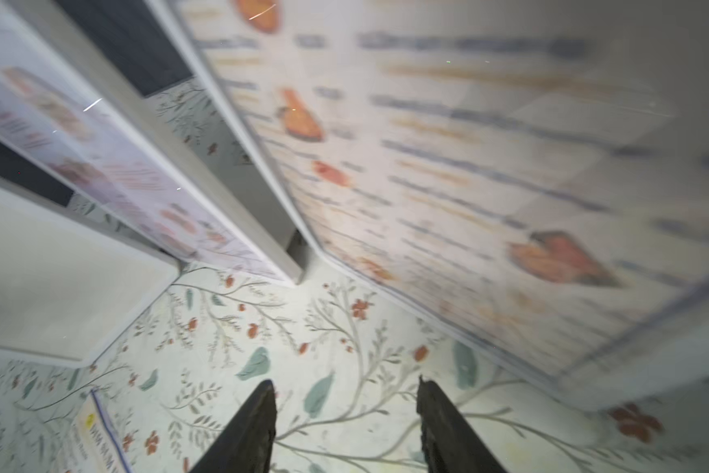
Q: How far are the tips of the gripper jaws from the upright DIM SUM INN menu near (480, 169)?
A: Roughly 79 mm.
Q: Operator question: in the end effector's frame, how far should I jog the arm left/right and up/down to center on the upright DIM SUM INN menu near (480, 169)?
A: 33 mm to the right, 71 mm up.
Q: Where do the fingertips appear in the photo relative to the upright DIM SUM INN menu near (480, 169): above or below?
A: Below.
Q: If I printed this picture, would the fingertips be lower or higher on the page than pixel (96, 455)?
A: Higher.
